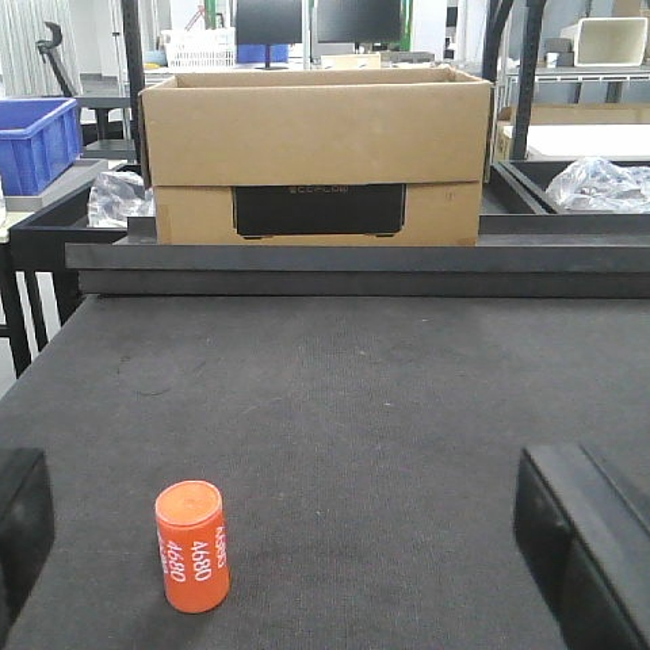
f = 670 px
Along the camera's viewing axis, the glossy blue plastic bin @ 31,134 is 156.2 cm out.
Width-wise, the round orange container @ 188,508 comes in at 4.4 cm.
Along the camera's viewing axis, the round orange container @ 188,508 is 45.9 cm out.
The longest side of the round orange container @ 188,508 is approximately 9.0 cm.
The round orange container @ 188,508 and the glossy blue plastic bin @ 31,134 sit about 132.1 cm from each other.
